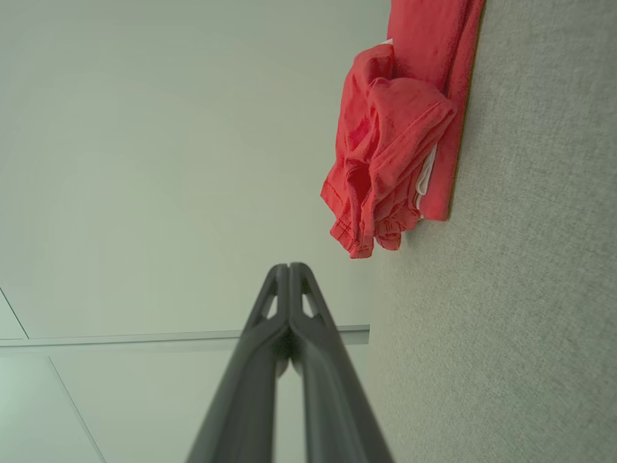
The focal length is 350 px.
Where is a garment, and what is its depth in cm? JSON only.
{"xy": [395, 118], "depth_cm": 21.5}
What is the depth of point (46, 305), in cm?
84.7
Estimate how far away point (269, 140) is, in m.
0.67
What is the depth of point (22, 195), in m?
0.69
